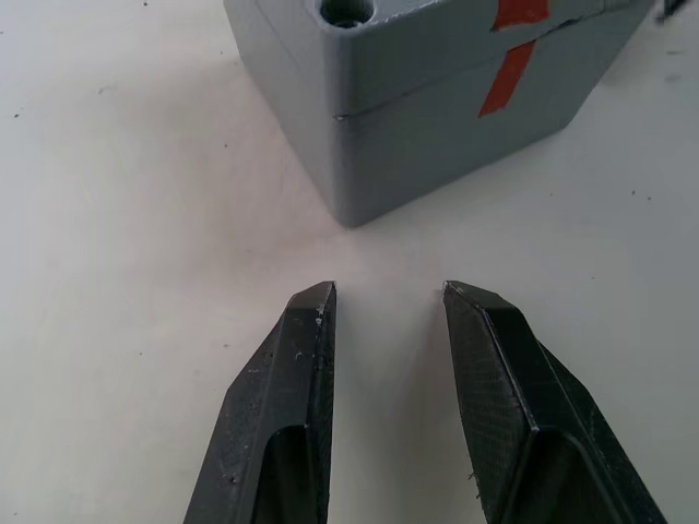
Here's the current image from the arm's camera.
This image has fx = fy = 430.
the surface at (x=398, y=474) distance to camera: 8.9 cm.
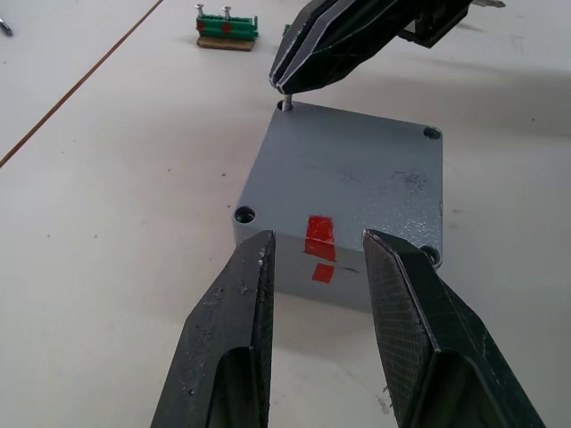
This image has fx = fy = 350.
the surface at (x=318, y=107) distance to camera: 16.3 cm.
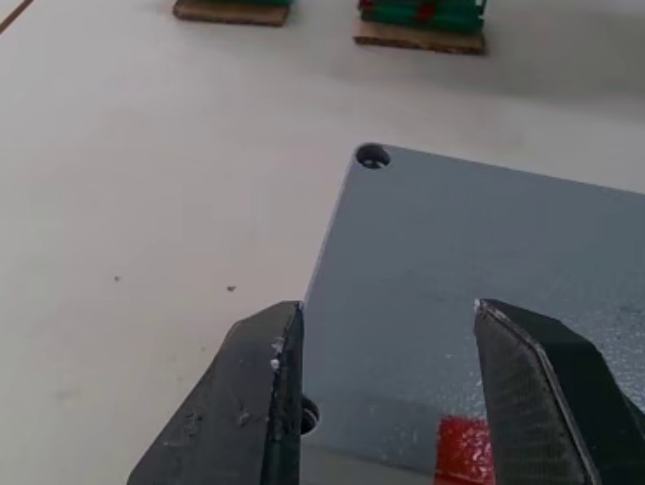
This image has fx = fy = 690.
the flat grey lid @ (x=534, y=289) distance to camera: 12.9 cm.
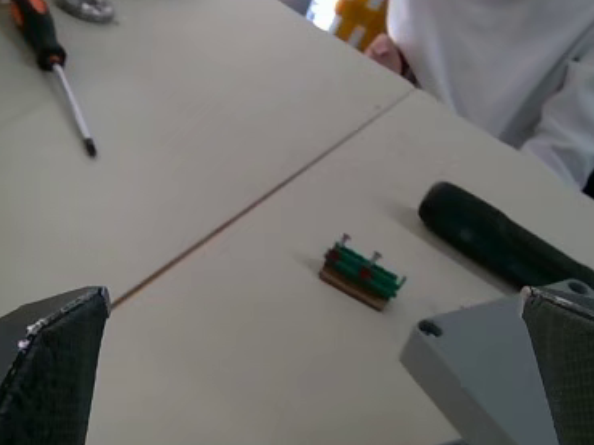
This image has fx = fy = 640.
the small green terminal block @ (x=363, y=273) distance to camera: 37.4 cm.
